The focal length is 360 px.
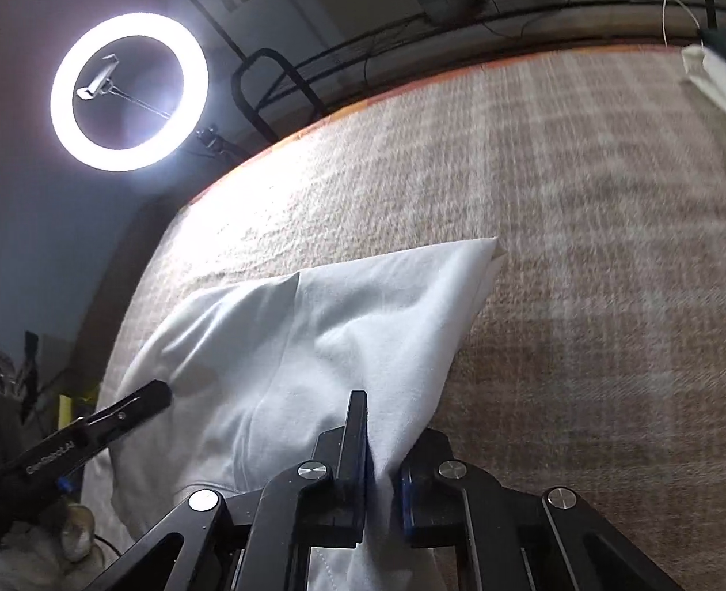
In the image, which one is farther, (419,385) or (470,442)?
(470,442)

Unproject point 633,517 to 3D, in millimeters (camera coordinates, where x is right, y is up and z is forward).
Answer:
(104, -85, 86)

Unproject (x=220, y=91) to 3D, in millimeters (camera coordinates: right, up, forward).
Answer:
(-661, 930, 1328)

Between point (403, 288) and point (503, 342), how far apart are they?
5.6 cm

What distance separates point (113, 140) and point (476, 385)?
585 millimetres

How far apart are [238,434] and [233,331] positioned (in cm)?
6.1

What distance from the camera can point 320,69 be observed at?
98.5 cm

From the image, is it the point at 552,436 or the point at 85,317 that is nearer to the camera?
the point at 552,436

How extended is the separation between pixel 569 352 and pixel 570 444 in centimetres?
4.1

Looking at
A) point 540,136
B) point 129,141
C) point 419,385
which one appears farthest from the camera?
point 129,141

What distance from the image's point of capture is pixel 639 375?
11.2 centimetres

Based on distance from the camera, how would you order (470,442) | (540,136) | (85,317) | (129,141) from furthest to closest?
(85,317)
(129,141)
(540,136)
(470,442)

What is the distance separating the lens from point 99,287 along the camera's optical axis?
2019 mm

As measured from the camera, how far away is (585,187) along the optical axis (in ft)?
0.551

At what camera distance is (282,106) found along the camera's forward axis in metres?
1.310

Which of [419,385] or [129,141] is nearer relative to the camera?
[419,385]

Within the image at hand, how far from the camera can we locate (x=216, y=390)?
0.195 metres

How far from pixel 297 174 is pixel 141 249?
1.961 m

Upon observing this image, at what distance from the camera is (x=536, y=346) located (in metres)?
0.146

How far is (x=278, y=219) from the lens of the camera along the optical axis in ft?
1.061

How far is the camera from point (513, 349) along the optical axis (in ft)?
0.495

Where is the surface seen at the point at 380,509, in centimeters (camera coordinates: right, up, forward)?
(0.4, -5.8, 8.3)

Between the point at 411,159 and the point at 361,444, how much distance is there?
9.04 inches
